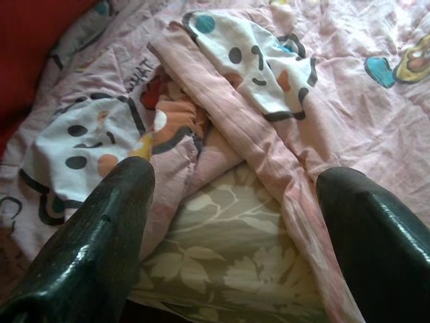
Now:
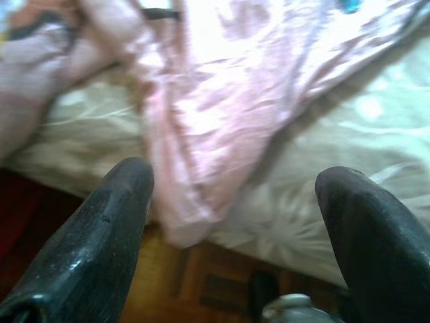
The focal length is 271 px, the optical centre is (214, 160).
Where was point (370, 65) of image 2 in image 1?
out of view
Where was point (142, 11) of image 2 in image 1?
[266, 115]
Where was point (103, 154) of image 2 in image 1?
[234, 259]
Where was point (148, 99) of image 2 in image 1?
[288, 193]
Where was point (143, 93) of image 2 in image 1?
[280, 188]
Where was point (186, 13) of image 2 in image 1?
[310, 112]
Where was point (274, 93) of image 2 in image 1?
out of view
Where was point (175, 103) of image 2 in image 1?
hidden
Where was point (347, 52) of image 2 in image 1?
out of view
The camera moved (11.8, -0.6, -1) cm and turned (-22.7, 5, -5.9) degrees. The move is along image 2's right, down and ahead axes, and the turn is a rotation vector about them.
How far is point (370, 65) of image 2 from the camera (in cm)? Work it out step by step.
Same point in image 1: out of view, so can't triangulate
Depth ~ 28.6 cm
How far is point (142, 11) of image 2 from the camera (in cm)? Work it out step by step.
Same point in image 1: (266, 115)
Lens distortion: small
Corrected for the turn = (266, 115) rotated by (22.7, -5, 5.9) degrees = (259, -3)
Parallax in x = 259 - 142 = 117 px
Pixels from centre = 259 - 214 = 45 px
Depth = (focal length * move right - pixels from centre * move ahead) / parallax = (271 * 11.8 - 45 * (-1)) / 117 = (3197.8 - (-45)) / 117 = 3242.8 / 117 = 27.7 cm
